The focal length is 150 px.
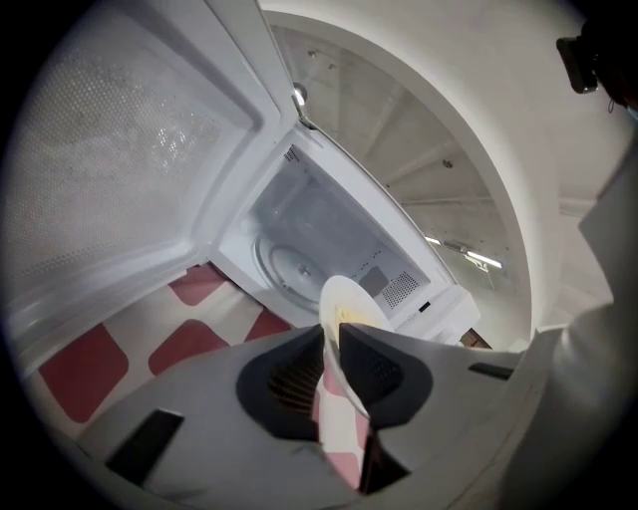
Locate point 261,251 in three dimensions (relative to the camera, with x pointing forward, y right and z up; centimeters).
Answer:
(26.6, -12.2, -0.2)

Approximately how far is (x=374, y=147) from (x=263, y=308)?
4.010m

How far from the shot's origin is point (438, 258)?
0.629 ft

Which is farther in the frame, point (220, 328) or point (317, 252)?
point (317, 252)

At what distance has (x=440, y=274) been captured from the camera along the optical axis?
19.9cm

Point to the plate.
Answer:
[343, 305]

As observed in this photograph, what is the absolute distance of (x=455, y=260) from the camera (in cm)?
368.3

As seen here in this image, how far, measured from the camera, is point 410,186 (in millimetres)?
3255

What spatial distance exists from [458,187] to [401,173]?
1.417 m

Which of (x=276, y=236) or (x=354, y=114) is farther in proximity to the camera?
(x=354, y=114)

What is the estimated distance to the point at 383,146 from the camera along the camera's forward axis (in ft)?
9.203

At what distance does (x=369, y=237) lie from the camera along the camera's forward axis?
1.442 ft

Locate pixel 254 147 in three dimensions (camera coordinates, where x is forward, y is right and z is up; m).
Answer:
(0.120, -0.070, 0.099)

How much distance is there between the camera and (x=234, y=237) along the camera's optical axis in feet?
0.749

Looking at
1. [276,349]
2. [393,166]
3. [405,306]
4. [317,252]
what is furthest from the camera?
[393,166]

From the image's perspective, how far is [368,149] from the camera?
3.317m

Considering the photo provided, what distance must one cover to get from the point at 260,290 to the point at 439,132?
2.846 metres

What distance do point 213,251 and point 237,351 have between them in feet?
0.585
